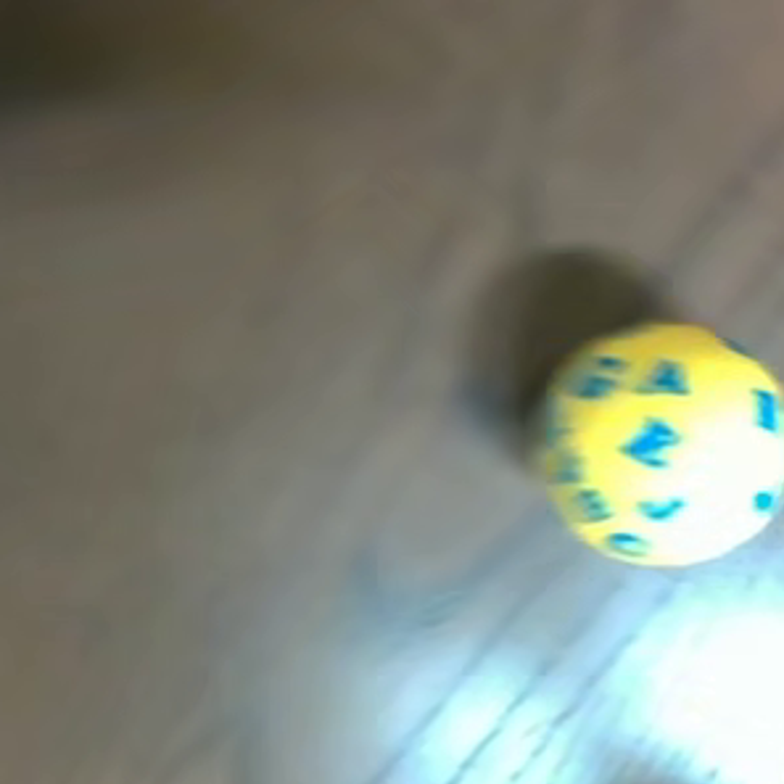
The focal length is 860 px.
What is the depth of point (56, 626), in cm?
28.5
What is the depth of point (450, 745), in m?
0.289
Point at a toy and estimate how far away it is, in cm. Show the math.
Position in the image: (669, 439)
Edge pixels: (631, 332), (703, 561)
Size in the image = sqrt((703 - 631)**2 + (561 - 332)**2) = 240 px
True size ~ 6.1 cm
Distance = focal length * true size / size in the image = 860 * 6.1 / 240 = 21.9 cm
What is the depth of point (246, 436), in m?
0.271
